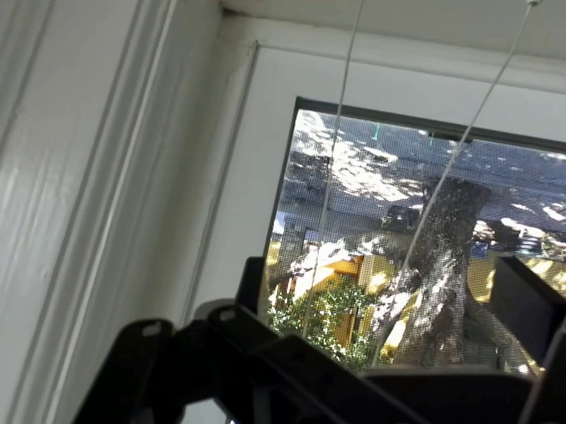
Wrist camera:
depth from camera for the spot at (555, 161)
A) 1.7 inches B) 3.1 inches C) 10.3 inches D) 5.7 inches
C)
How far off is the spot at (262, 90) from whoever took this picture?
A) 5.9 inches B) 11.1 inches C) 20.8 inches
B)
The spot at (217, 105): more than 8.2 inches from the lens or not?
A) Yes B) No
A)
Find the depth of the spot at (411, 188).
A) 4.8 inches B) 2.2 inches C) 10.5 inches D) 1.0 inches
C)
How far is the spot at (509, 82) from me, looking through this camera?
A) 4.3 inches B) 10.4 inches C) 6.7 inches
B)
